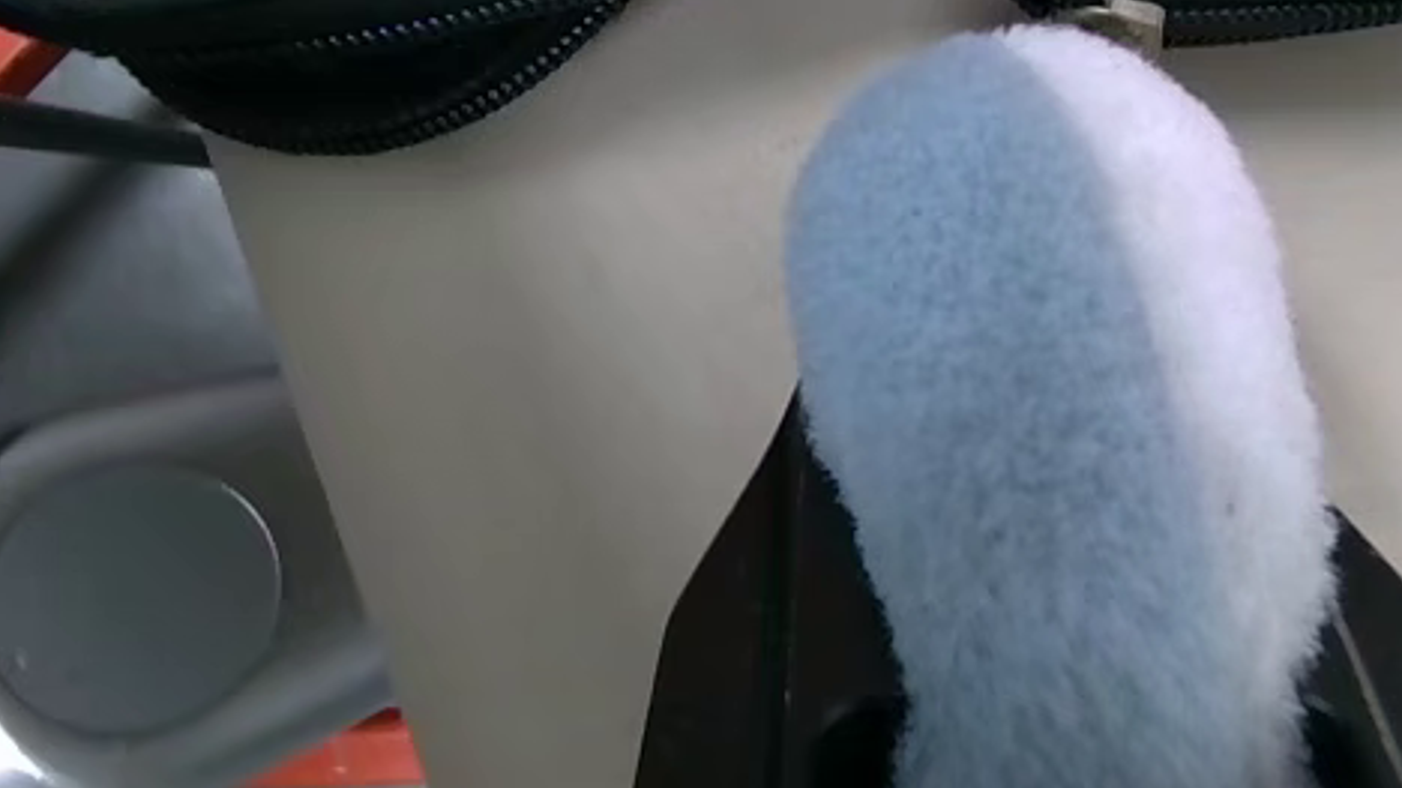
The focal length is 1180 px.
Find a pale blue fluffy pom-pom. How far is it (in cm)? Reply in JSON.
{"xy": [1070, 501], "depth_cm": 6.0}
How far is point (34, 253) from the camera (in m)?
0.843
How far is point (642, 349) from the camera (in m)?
0.131
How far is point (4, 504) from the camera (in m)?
0.250
